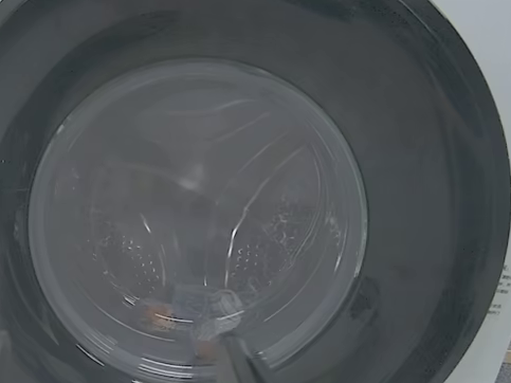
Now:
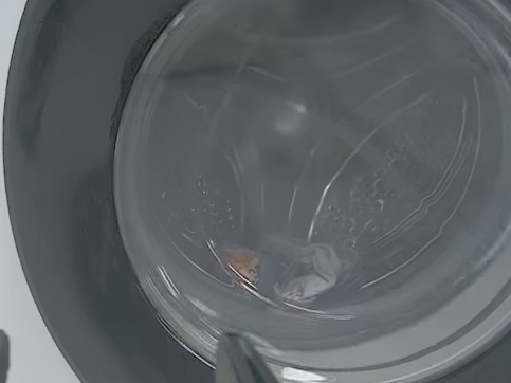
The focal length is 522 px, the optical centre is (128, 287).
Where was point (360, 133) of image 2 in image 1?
[234, 194]
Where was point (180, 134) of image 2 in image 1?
[83, 210]
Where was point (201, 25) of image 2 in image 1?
[86, 120]
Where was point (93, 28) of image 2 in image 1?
out of view
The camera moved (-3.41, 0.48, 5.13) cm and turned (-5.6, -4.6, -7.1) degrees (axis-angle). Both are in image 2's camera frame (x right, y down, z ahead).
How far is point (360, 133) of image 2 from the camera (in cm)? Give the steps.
Match in image 1: (234, 194)
Lens distortion: small
Without the rotation = (234, 194) rotated by (5.6, 4.6, 7.1) degrees = (296, 155)
Shift in x = 296 - 360 = -64 px
Pixels from centre = 296 - 128 = 168 px
Depth = (focal length * move right - pixels from centre * move ahead) / shift = (522 * (-3.41) - 168 * 5.13) / (-64) = (-1780.02 - 861.84) / (-64) = -2641.86 / (-64) = 41.3 cm
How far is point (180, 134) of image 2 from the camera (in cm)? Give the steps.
Match in image 1: (83, 210)
Lens distortion: small
Without the rotation = (83, 210) rotated by (5.6, 4.6, 7.1) degrees = (138, 155)
Shift in x = 138 - 180 = -42 px
Pixels from centre = 138 - 128 = 10 px
Depth = (focal length * move right - pixels from centre * move ahead) / shift = (522 * (-3.41) - 10 * 5.13) / (-42) = (-1780.02 - 51.3) / (-42) = -1831.32 / (-42) = 43.6 cm
